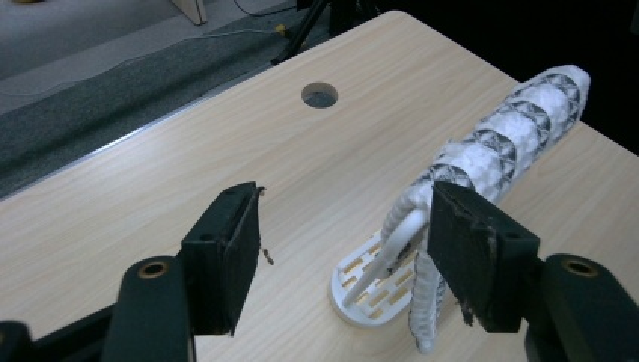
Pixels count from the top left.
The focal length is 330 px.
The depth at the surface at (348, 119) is 42.2 centimetres.
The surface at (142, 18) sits 152.2 centimetres from the camera.
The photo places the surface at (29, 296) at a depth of 28.9 centimetres.
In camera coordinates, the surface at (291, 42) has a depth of 137.1 centimetres.
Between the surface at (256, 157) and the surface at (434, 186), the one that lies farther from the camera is the surface at (256, 157).
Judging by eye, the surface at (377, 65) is 48.2 centimetres from the camera.
